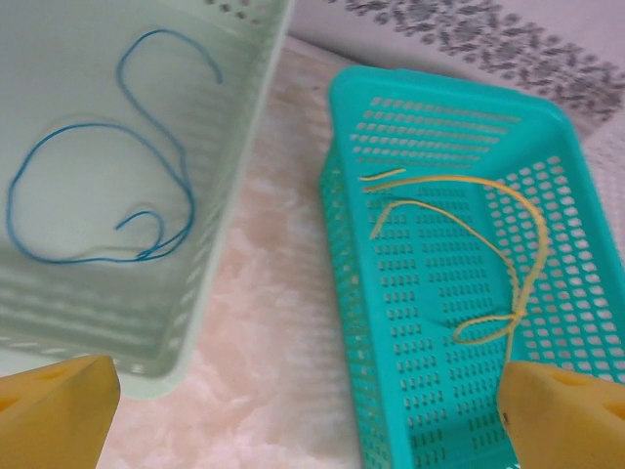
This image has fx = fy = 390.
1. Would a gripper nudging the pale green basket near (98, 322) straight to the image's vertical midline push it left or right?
Right.
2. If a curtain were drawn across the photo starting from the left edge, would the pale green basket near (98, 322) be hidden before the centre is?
Yes.
